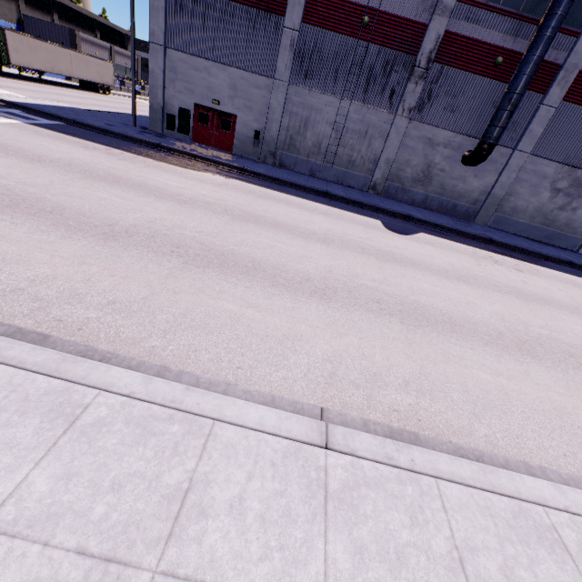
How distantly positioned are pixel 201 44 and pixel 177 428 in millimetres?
22833

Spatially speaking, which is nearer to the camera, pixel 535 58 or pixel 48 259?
pixel 48 259

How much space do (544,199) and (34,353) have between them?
27.2 m

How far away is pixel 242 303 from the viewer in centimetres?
563

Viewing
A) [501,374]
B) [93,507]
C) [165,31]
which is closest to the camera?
[93,507]

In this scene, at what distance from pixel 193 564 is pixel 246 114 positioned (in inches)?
879

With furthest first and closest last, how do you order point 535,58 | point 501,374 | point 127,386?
point 535,58
point 501,374
point 127,386

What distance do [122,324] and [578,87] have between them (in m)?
26.2

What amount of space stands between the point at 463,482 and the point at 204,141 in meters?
23.1

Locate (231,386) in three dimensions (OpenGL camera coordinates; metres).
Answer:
(-0.78, -1.26, -3.81)

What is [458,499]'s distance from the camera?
10.1ft

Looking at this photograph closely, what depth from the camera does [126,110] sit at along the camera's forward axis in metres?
30.0

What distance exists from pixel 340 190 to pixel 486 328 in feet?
44.2

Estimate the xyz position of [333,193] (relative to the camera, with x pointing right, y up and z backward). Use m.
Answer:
(2.45, 5.66, -16.86)

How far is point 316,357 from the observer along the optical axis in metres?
4.82

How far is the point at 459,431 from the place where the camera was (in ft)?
13.9

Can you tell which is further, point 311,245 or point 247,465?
point 311,245

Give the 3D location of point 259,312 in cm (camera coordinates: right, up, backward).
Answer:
(-59, -41, -552)

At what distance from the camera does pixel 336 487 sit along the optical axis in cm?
286

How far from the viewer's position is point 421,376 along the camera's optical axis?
509cm

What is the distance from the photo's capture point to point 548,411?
5.12 metres

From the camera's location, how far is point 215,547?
2254 millimetres

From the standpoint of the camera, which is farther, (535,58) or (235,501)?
(535,58)
